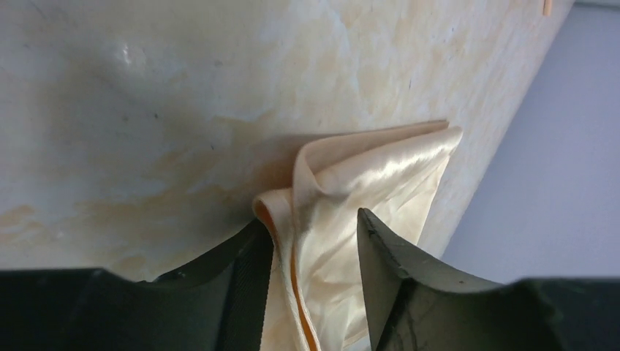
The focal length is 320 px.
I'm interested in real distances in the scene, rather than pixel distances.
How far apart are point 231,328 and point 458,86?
0.282 metres

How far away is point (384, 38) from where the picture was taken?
161 millimetres

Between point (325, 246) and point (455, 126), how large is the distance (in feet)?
0.641

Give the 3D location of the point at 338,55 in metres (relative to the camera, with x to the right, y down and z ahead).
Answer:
(0.010, -0.054, 0.141)

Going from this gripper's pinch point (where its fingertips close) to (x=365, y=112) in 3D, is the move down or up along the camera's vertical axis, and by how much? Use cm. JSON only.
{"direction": "up", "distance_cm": 5.5}

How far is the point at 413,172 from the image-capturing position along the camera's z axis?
222 millimetres

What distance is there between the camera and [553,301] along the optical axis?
3.2 cm

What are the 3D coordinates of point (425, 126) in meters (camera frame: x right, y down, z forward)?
(0.090, -0.040, 0.256)

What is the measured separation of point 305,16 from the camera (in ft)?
0.384

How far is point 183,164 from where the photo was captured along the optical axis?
104 mm

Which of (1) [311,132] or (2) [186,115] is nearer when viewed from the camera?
(2) [186,115]

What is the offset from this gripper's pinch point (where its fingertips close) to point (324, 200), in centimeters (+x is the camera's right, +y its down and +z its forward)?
(0.5, -0.7, 0.3)

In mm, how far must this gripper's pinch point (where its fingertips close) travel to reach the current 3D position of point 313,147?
33

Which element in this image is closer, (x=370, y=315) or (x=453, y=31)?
(x=370, y=315)

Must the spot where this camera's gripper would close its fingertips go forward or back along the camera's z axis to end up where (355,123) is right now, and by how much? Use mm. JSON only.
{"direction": "forward", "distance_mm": 27}

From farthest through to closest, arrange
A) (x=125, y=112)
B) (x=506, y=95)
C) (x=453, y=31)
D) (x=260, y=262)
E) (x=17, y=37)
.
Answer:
(x=506, y=95) → (x=453, y=31) → (x=260, y=262) → (x=125, y=112) → (x=17, y=37)

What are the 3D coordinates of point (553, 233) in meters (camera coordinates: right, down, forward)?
(0.473, 0.116, 0.621)

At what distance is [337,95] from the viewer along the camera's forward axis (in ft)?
0.500

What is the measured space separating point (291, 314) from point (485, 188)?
639mm

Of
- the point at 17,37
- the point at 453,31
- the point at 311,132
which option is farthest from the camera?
the point at 453,31

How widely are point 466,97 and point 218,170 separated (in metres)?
0.289

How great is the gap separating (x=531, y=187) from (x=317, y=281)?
0.637 meters

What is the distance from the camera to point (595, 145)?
59.2 cm

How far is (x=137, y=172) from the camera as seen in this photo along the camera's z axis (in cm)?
9.4

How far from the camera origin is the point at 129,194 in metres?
0.095

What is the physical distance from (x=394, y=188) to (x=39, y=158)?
7.18 inches

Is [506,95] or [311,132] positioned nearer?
[311,132]
